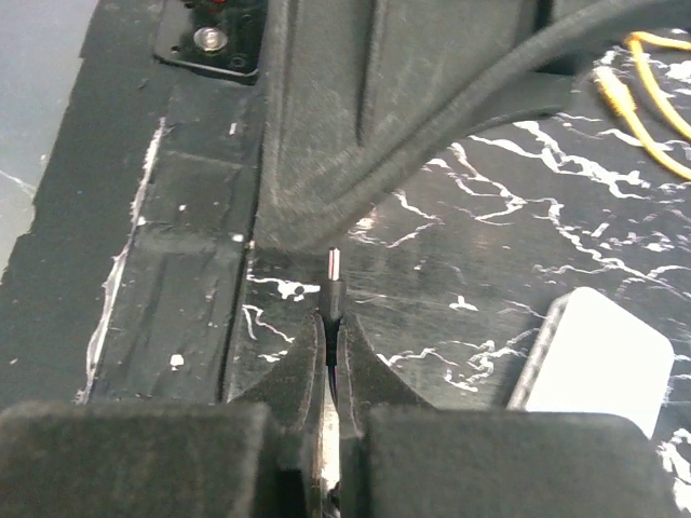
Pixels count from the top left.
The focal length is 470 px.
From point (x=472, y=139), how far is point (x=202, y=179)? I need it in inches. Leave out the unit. 7.5
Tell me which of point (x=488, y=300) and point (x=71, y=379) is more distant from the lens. point (x=488, y=300)
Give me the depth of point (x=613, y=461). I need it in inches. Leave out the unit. 1.3
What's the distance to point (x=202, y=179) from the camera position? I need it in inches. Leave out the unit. 11.2
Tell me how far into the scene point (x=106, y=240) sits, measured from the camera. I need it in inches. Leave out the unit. 10.1
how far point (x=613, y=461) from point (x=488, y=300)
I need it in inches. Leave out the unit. 10.7
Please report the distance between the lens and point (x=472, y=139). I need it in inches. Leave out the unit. 13.3
